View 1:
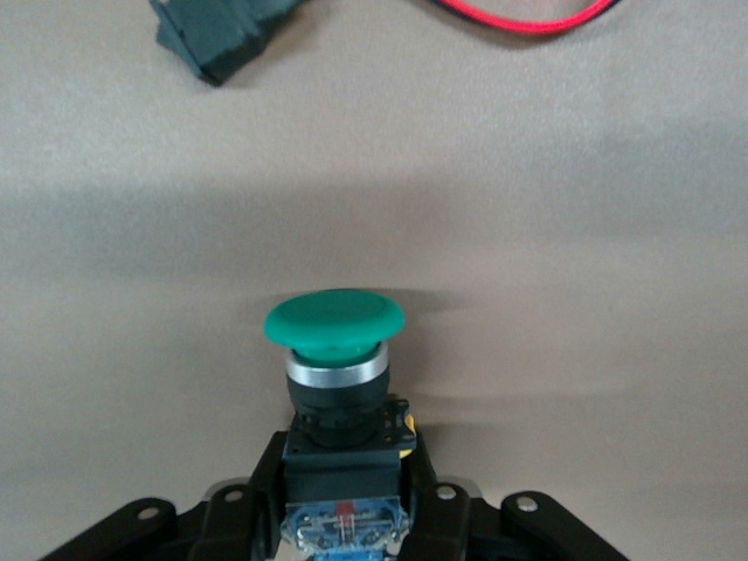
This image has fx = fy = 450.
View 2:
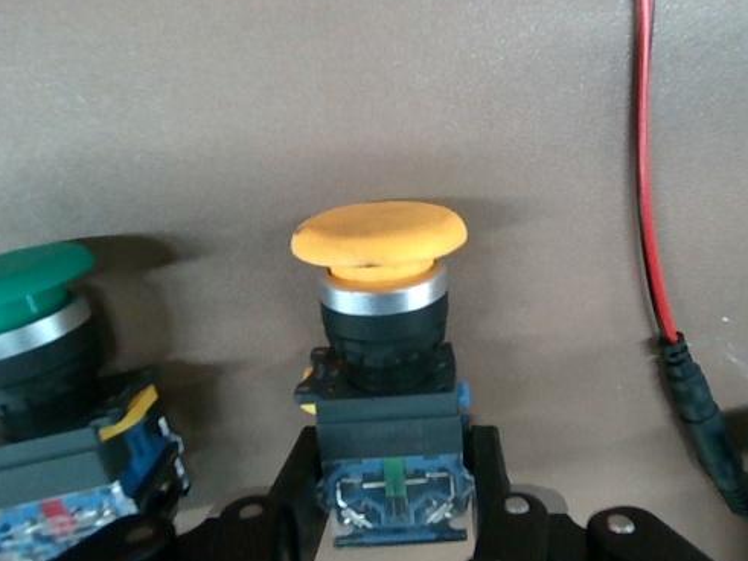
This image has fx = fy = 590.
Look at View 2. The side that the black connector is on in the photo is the right.
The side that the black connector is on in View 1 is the left.
